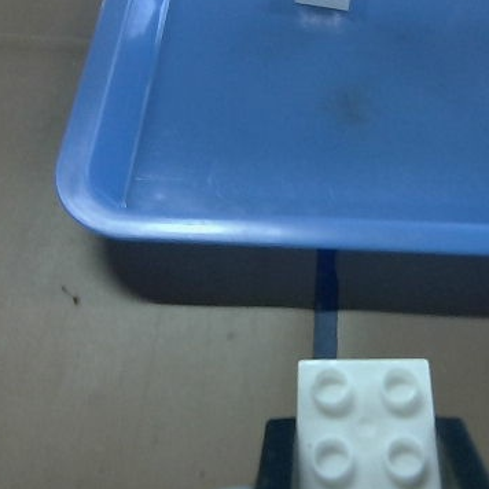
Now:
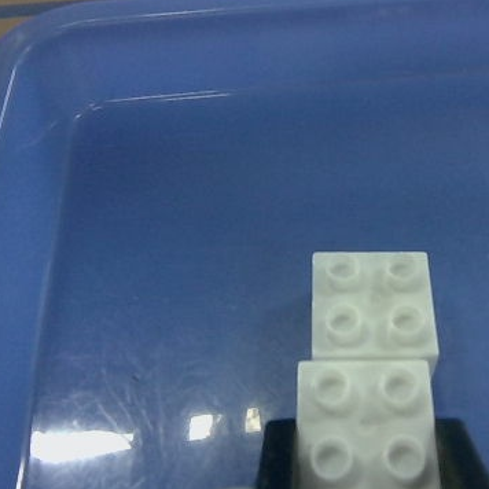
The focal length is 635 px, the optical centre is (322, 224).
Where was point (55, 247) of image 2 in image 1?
out of view
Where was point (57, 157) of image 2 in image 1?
out of view
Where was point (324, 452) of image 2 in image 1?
moved
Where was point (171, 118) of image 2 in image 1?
out of view
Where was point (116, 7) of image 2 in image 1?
out of view
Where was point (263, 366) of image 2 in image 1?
out of view
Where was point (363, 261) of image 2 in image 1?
out of view
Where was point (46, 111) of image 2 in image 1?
out of view
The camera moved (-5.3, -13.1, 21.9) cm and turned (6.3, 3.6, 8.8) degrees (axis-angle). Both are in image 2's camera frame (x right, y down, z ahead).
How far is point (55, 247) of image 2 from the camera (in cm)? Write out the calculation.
In image 1: out of view, so can't triangulate
Depth by eye ≈ 20.4 cm
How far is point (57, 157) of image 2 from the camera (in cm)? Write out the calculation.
In image 1: out of view, so can't triangulate
Depth by eye ≈ 22.6 cm
